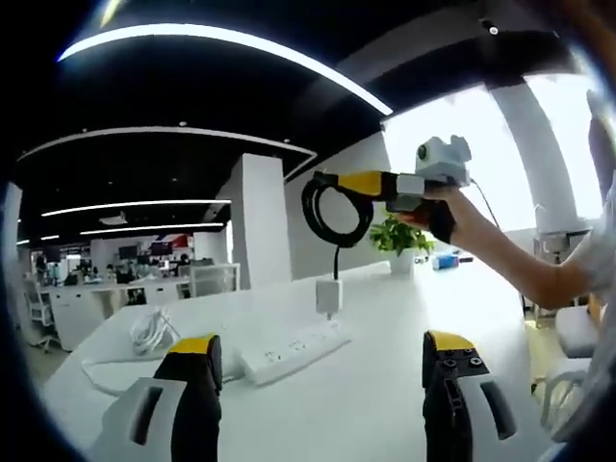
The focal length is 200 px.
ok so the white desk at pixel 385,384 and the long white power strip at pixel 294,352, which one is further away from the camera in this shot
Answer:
the long white power strip
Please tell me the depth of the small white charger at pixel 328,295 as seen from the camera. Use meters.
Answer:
0.279 m
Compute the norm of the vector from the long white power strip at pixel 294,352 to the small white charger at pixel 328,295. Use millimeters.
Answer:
98 mm
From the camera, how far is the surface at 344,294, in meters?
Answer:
0.730 m
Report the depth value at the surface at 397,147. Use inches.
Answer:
93.1 in
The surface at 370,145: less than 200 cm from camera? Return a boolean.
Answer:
false
